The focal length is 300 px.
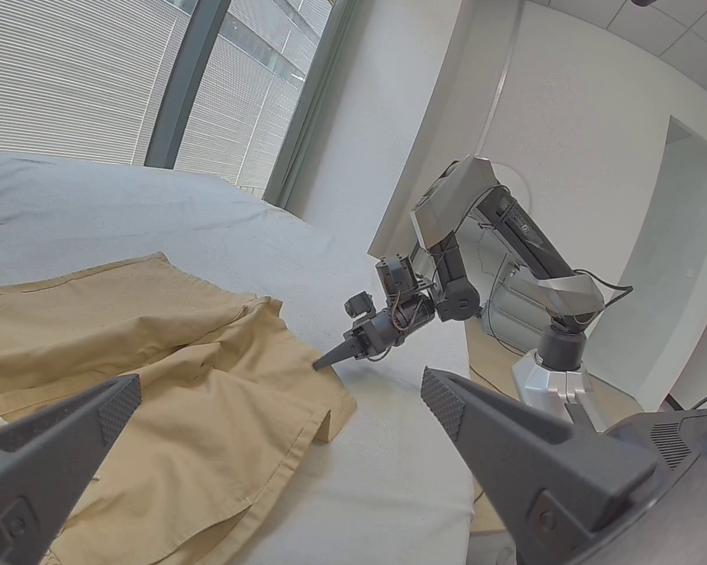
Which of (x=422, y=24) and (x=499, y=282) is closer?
(x=422, y=24)

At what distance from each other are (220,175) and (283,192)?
54.7 centimetres

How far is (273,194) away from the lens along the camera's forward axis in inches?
82.35

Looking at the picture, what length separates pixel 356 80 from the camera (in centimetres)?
189.8

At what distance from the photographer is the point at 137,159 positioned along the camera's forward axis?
1155mm

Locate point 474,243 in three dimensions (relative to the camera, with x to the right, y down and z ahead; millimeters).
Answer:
(1071, -312, 2636)

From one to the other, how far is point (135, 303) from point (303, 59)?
2.21 metres

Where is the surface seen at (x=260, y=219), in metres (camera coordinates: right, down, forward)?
(-0.353, -0.239, 1.103)

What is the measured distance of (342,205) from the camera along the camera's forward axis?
7.171 feet

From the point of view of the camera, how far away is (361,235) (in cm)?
222.1

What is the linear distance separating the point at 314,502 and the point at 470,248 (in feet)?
8.71

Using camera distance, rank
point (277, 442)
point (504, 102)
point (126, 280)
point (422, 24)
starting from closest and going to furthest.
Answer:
point (277, 442), point (126, 280), point (422, 24), point (504, 102)

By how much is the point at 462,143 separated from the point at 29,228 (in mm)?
2896

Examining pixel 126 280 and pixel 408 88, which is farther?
pixel 408 88

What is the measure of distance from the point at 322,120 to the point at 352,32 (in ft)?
2.39

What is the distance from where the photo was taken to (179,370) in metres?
0.29

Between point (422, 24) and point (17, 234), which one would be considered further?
point (422, 24)

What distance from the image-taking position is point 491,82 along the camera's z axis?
228.4 centimetres

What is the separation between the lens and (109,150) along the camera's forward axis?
98.5cm

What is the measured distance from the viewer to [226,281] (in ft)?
1.86

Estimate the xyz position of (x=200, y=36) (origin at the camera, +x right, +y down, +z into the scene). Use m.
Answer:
(-0.675, -1.161, 0.995)

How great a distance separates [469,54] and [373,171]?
1.56m

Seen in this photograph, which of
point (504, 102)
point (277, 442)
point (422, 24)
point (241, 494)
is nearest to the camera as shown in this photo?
point (241, 494)
